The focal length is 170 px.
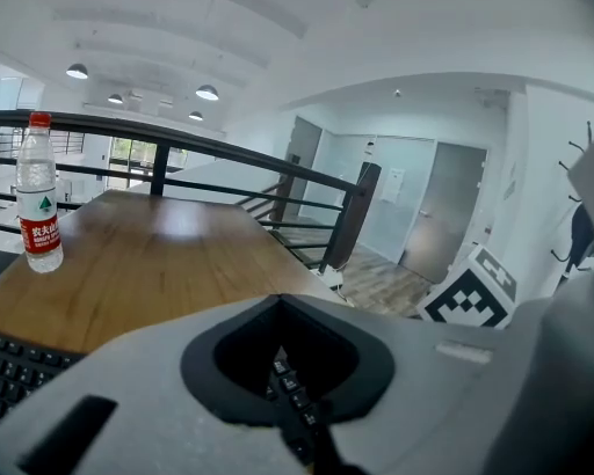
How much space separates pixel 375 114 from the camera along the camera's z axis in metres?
3.081

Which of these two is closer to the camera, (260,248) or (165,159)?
(260,248)

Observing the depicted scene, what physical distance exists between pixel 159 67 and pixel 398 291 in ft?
23.426

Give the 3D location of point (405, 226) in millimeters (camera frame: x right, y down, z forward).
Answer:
(2057, -161, 3118)

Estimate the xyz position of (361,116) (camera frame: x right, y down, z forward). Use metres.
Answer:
(1.524, -2.659, 3.312)

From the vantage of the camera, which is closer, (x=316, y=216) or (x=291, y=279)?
(x=291, y=279)

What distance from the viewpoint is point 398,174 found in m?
3.108

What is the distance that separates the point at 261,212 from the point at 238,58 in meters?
3.808

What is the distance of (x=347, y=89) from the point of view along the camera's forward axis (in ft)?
5.604

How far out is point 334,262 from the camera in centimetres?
192.1

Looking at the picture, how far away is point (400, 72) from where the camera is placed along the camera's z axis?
3.684ft

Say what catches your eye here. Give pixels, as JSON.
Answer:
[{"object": "grey door", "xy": [444, 209]}, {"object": "white ceiling", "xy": [282, 23]}]

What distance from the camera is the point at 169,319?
186 mm

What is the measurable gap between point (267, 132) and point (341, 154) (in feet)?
6.097

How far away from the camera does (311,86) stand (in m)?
2.068

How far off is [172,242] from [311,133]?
4.306m

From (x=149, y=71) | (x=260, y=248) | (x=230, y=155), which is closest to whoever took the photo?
(x=260, y=248)

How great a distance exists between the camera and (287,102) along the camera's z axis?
8.314 ft
